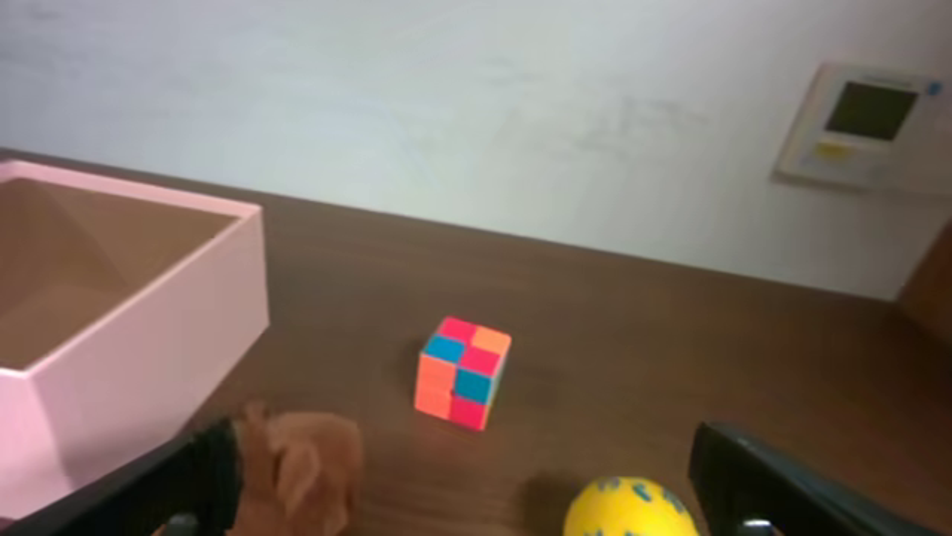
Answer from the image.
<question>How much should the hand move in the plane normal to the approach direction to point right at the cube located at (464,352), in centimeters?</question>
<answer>You'd move 0.6 centimeters left and 11.2 centimeters down.</answer>
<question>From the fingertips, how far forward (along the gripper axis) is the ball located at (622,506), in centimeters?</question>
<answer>I'd say 8.2 centimeters.</answer>
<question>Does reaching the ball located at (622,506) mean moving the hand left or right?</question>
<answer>Should be right.</answer>
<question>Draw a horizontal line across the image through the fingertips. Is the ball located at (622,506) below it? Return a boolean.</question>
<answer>True.</answer>
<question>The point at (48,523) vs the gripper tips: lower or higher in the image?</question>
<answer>The point at (48,523) is lower in the image.</answer>
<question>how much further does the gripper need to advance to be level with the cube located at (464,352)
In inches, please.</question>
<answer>7.7 inches forward.</answer>
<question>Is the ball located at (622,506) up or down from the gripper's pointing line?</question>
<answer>Go down.</answer>
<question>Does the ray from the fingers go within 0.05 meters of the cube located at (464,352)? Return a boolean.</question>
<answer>false</answer>
